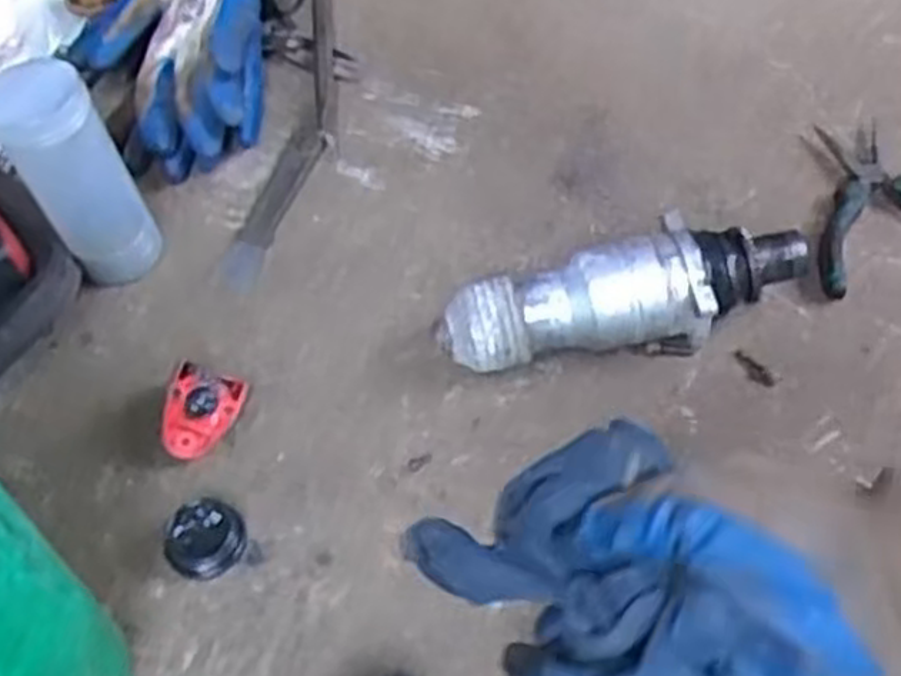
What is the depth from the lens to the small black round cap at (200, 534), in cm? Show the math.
Opposite edges: (163, 538), (249, 538)
Physical span parallel to the image plane ≈ 4.6 cm
Span in pixels = 249 − 163 = 86 px
Focal length ≈ 1020 px
Distance from the camera = focal length × physical span / span in pixels = 1020 × 4.6 / 86 = 54.6 cm
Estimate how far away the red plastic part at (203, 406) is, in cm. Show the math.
Opposite edges: (208, 370), (177, 461)
Physical span parallel to the image plane ≈ 5.6 cm
Span in pixels = √((208 − 177)² + (461 − 370)²) = 96 px
Distance from the camera = focal length × physical span / span in pixels = 1020 × 5.6 / 96 = 59.5 cm
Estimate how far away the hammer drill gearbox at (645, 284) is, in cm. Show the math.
Opposite edges: (451, 360), (806, 238)
Physical span parallel to the image plane ≈ 22.6 cm
Span in pixels = √((806 − 451)² + (360 − 238)²) = 375 px
Distance from the camera = focal length × physical span / span in pixels = 1020 × 22.6 / 375 = 61.5 cm
